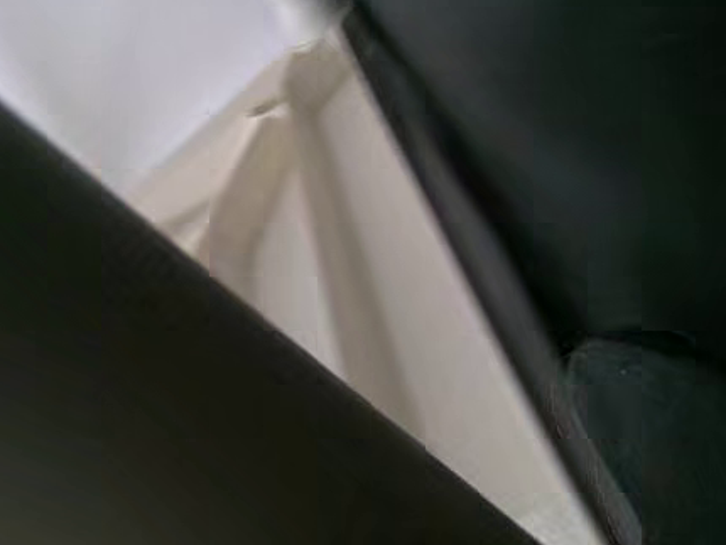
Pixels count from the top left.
Q1. Range to the point at 24,377 in cm? Round it. Write numbers in words.
A1. six centimetres

Q2. How far apart are the point at 188,542 and the point at 558,71 in real space, point to point in cm? Round it. Write numbers in words.
A2. eleven centimetres

Q3. Find out if the point at 455,43 is farther than 8 centimetres from the camera
Write 1 for yes and 0 for no.
A3. 1

